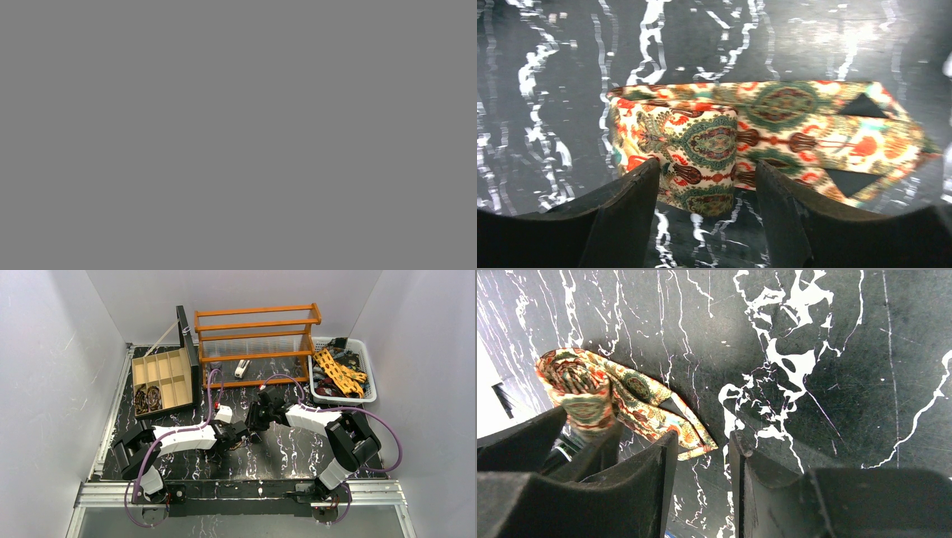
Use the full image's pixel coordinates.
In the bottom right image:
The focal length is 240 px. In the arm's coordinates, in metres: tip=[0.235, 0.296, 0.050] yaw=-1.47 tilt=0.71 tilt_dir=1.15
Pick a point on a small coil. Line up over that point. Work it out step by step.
Small coil: at (580, 390)
Where the gripper would land: (732, 410)
Gap right in the image ≈ -0.155 m
Gap up in the image ≈ -0.016 m (measured parallel to the ground, though from here the point appears above the landing spot)
Image right, in the arm's axes = (cos(yaw), sin(yaw)) = (cos(-1.47), sin(-1.47)) = (0.101, -0.995)
Image up, in the arm's axes = (-sin(yaw), cos(yaw)) = (0.995, 0.101)
Move = gap right · image right + gap up · image up = -0.155 · (0.101, -0.995) + (-0.016) · (0.995, 0.101) = (-0.032, 0.153) m
Goal = tip + move = (0.235, 0.296) + (-0.032, 0.153) = (0.203, 0.449) m
Distance to move = √((-0.032)² + 0.153²) = 0.156 m
Lined up already (within 0.02 m)? 0.156 ≥ 0.02, so no
